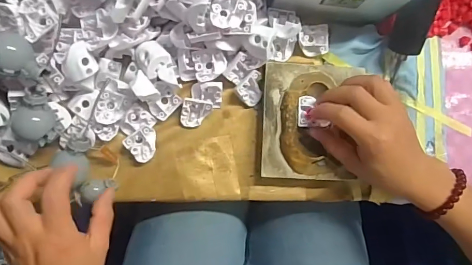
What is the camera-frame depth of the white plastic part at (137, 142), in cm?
37.9
